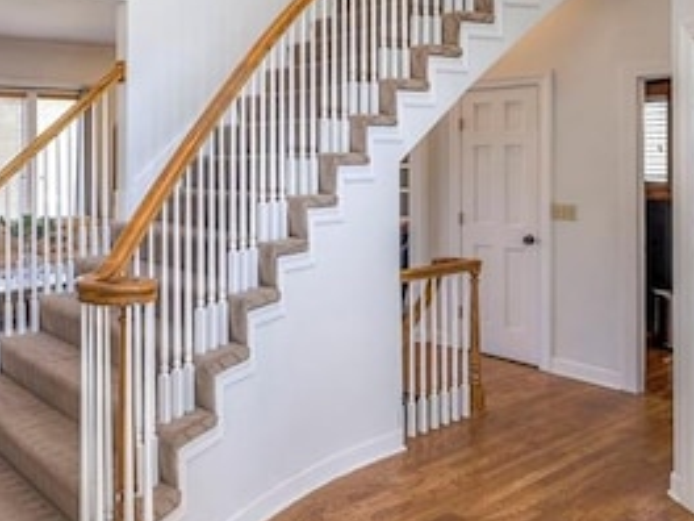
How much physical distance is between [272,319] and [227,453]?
56cm

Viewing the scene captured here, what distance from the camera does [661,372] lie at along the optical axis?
5680mm

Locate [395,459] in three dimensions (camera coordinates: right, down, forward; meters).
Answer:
(0.18, 0.95, 3.90)

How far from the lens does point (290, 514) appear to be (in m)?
3.22

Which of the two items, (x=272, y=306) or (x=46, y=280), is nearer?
(x=272, y=306)

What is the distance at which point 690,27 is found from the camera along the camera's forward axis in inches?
133

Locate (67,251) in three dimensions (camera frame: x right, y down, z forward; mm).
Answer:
(-1480, -36, 3690)

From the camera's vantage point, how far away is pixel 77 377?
3.01 m

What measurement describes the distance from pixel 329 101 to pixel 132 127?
1.16 metres

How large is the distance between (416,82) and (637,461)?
2089mm

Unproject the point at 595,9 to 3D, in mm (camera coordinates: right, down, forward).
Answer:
(1533, -1642, 5096)

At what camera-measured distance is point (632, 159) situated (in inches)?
199

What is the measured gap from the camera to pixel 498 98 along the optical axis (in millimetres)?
5611

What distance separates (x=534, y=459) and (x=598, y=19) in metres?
2.80

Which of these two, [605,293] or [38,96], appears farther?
[38,96]

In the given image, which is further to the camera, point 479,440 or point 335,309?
point 479,440

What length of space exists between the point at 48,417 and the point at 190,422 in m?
0.77

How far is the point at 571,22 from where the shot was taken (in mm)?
5216

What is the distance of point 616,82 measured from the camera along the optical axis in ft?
16.6

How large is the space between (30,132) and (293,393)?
19.1ft

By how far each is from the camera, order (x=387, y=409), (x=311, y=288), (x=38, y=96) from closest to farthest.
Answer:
(x=311, y=288) < (x=387, y=409) < (x=38, y=96)

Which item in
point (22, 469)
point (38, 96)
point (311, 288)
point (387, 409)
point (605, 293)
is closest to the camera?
point (22, 469)

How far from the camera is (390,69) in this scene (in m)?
3.88
